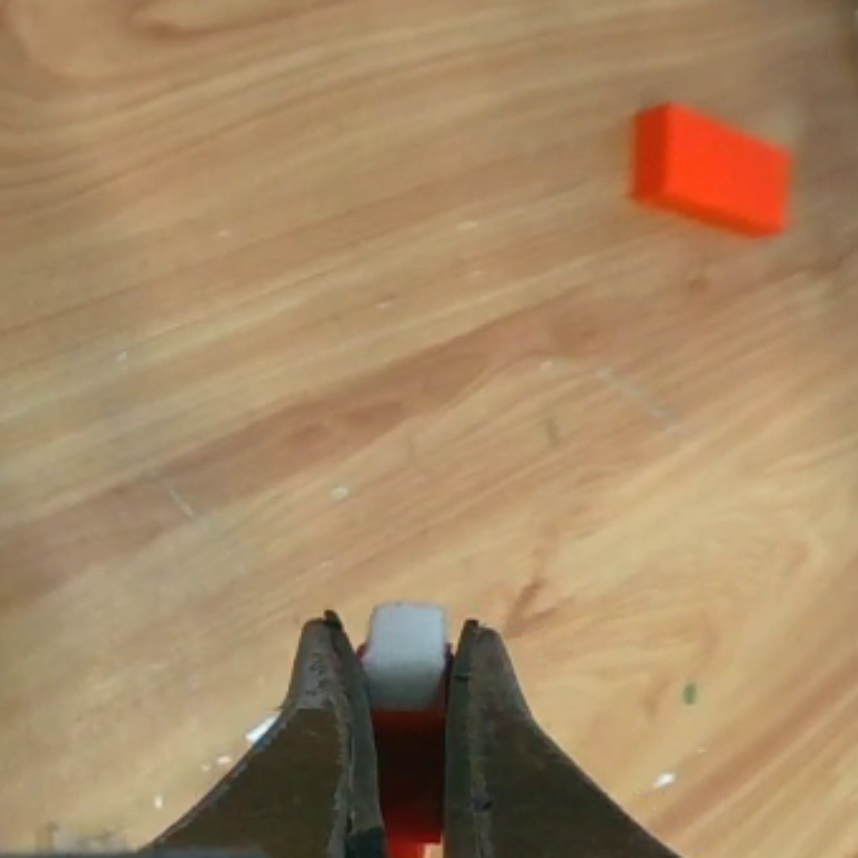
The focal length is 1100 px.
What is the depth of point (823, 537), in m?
0.345
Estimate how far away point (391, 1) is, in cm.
25.4
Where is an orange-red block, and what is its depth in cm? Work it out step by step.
Pixel: (712, 173)
Opposite edges: (695, 219), (725, 125)
Apparent size = √((725 − 695)² + (219 − 125)²) = 99 px
True size ≈ 2.8 cm
Depth = focal length × true size ÷ apparent size = 1100 × 2.8 ÷ 99 = 31.1 cm
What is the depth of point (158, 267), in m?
0.222
